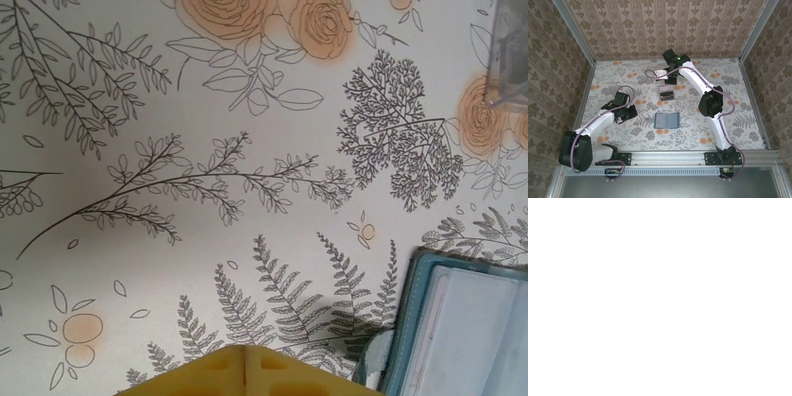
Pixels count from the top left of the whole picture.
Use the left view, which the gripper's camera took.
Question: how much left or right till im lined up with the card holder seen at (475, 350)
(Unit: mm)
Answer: 131 mm right

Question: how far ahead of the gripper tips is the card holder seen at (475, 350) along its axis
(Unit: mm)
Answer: 84 mm

